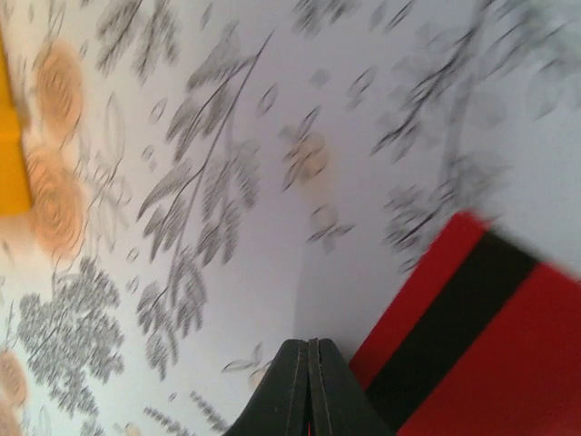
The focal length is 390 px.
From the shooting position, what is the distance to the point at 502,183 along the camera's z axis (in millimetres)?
69

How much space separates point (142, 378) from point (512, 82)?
140mm

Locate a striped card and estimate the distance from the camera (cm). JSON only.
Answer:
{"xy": [556, 354], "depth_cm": 6.9}

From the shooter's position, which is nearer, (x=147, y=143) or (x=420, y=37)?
(x=420, y=37)

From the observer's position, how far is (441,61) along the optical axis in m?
0.071

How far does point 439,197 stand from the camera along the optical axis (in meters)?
0.075

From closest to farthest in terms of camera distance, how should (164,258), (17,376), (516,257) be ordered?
(516,257), (164,258), (17,376)

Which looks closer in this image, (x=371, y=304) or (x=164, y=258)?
(x=371, y=304)

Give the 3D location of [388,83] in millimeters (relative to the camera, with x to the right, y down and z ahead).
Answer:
(20, -27, 77)

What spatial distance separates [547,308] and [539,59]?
44mm

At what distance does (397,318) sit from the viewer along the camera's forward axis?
8.4 centimetres

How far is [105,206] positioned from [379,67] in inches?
3.88

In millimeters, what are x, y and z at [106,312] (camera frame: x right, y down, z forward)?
(-65, 34, 141)

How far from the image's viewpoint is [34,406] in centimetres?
18.5

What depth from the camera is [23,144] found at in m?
0.150

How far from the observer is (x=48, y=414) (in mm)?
179

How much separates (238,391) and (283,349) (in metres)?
0.038

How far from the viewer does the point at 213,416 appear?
121 mm
